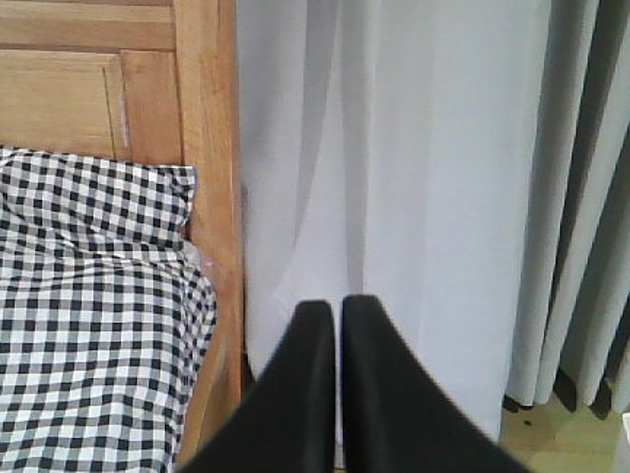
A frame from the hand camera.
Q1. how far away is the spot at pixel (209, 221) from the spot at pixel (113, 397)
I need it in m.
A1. Around 0.304 m, point to point.

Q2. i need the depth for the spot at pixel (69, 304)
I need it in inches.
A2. The depth is 29.3 in.

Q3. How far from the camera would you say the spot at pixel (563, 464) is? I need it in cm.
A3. Maybe 129.2 cm.

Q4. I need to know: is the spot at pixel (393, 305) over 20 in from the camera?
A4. Yep.

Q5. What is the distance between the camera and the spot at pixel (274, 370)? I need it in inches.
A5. Maybe 3.7 in.

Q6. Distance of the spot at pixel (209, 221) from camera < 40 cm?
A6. Nope.

